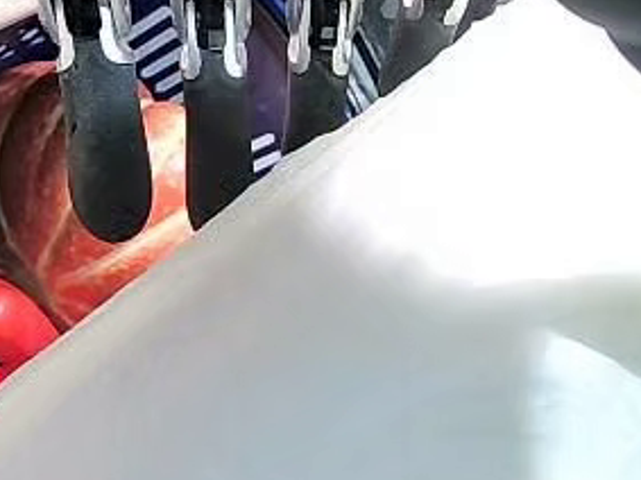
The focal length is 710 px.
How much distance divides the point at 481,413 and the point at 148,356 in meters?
0.048

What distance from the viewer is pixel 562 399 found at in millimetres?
108

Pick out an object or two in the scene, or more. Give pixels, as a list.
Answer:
- orange pumpkin [168, 184]

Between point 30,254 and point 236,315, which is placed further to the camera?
point 30,254

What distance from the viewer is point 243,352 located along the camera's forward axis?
0.099 metres

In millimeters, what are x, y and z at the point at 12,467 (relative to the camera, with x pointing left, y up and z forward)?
(40, -29, 90)

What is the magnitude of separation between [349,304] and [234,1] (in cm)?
7.0

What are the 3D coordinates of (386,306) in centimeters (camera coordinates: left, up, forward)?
(-1.0, -1.0, 10.6)

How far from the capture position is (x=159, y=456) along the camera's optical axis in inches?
3.65

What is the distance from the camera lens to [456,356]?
0.106 metres

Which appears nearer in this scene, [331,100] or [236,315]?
[236,315]

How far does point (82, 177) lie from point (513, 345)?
0.281 feet

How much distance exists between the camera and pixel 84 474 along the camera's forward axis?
0.298 feet

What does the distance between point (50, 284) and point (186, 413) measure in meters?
0.351

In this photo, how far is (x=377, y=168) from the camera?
4.48 inches

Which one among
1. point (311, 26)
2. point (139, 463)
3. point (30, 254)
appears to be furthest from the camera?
point (30, 254)

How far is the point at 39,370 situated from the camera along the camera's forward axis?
9.7cm

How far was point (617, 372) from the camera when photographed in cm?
11.2
